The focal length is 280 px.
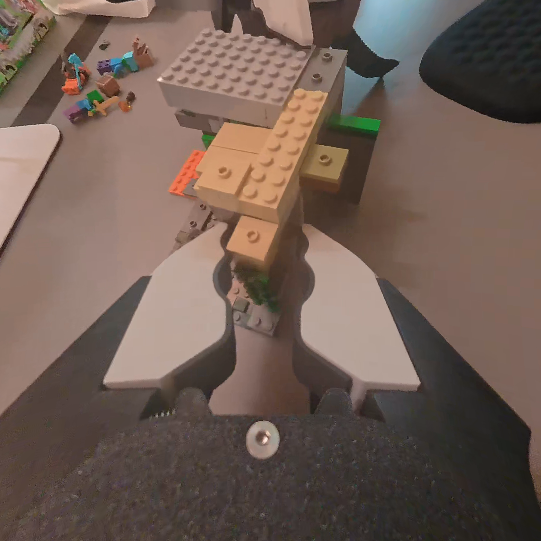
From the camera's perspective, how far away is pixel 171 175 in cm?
24.1

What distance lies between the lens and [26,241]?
0.770ft

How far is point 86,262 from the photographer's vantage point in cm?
21.8

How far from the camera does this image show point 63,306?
206 millimetres

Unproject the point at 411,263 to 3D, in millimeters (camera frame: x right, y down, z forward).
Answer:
(92, -6, 184)

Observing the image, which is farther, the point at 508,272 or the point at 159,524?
the point at 508,272

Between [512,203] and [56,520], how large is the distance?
25.7 centimetres

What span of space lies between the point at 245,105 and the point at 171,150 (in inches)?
6.48

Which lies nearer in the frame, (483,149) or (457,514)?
(457,514)

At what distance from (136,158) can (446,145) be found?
27.0 centimetres

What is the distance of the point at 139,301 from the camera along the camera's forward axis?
8.3cm

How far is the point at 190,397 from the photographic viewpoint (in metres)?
0.060

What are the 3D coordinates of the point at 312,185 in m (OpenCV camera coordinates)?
(0.017, -0.037, 0.114)

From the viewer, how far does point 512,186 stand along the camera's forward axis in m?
0.193

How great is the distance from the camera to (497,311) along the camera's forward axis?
0.547 ft

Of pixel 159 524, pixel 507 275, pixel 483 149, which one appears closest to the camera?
pixel 159 524

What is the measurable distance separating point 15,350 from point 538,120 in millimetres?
419

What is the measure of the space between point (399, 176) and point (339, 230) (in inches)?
2.59

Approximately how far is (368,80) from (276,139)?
0.213 meters

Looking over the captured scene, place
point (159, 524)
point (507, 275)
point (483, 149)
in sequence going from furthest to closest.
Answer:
1. point (483, 149)
2. point (507, 275)
3. point (159, 524)

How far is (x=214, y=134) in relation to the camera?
0.143 m

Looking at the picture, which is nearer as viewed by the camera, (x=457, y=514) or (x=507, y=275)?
(x=457, y=514)

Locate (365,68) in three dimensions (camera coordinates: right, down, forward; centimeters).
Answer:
(8.6, -18.6, 24.0)
